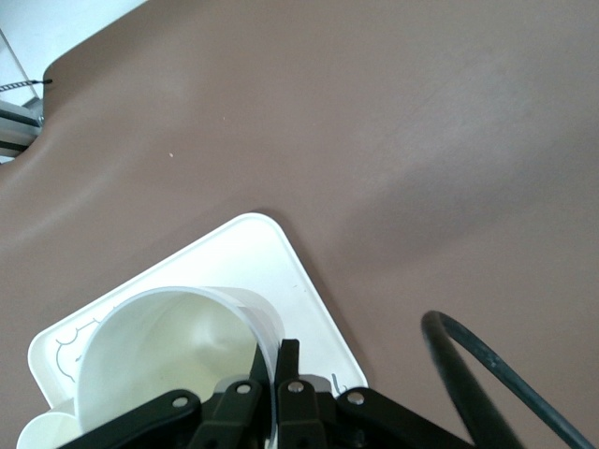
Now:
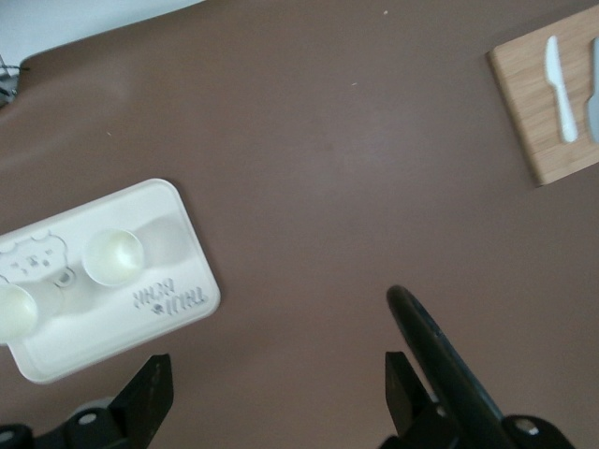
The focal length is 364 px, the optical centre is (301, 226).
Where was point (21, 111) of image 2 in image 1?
[57, 143]
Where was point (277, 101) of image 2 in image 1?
[422, 55]
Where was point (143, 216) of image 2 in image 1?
[236, 271]
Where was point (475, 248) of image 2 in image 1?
out of view
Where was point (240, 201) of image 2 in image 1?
[380, 229]
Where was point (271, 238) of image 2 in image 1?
[439, 282]
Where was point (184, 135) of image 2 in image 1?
[280, 137]
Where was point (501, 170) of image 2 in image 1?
out of view
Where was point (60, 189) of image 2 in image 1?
[119, 244]
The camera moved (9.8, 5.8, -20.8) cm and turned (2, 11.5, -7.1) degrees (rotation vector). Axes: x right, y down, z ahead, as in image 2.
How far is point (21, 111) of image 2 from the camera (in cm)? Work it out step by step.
Match in image 1: (57, 143)
Lens distortion: small
Corrected for the turn = (57, 143) rotated by (-2, -11.5, 7.1) degrees = (-49, 104)
Parallax in x = -49 - 21 = -70 px
Pixels from centre = -49 - 301 = -350 px
Depth = (focal length · move right - pixels from centre · move ahead) / parallax = (364 · 9.8 - (-350) · (-20.8)) / (-70) = (3567.2 - 7280) / (-70) = -3712.8 / (-70) = 53.0 cm
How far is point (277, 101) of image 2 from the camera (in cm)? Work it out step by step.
Match in image 1: (422, 55)
Lens distortion: small
Corrected for the turn = (422, 55) rotated by (-2, -11.5, 7.1) degrees = (362, 89)
Parallax in x = 362 - 277 = 85 px
Pixels from centre = 362 - 301 = 61 px
Depth = (focal length · move right - pixels from centre · move ahead) / parallax = (364 · 9.8 - 61 · (-20.8)) / 85 = (3567.2 - (-1268.8)) / 85 = 4836 / 85 = 56.9 cm
